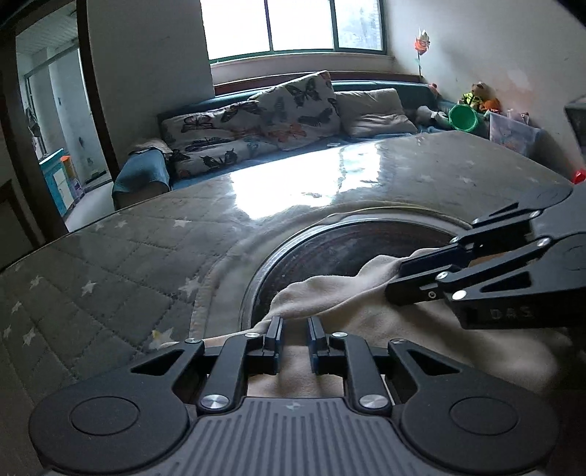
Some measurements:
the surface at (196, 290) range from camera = 8.3 in
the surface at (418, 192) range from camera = 12.3 in
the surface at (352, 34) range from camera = 82.0 in
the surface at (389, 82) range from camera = 71.6 in
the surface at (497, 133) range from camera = 55.1 in
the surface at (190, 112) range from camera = 56.0 in
